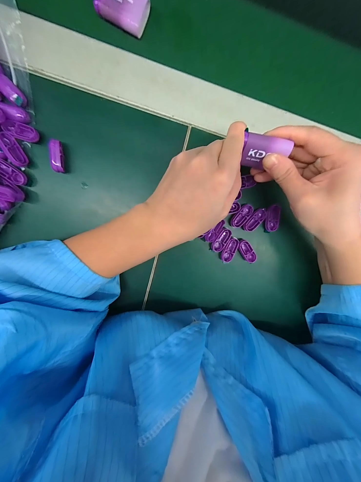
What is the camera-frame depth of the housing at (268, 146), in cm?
17.7
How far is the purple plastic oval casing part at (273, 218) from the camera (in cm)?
23.8
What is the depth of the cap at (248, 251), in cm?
24.2
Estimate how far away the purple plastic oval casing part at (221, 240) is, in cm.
23.8
